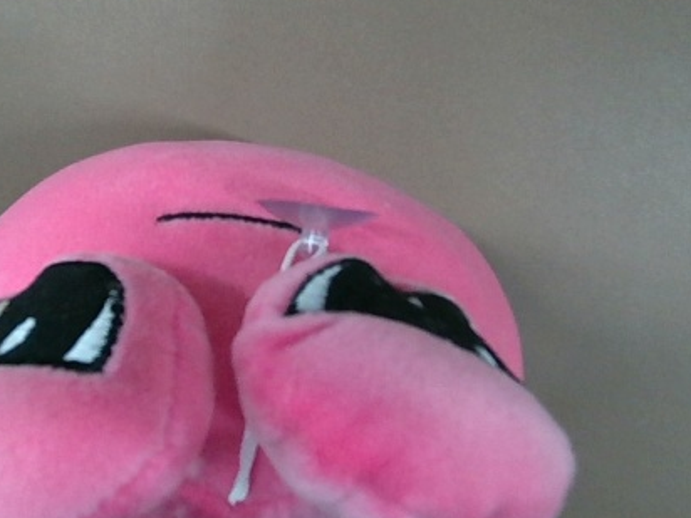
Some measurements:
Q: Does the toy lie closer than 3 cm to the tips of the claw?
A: nope
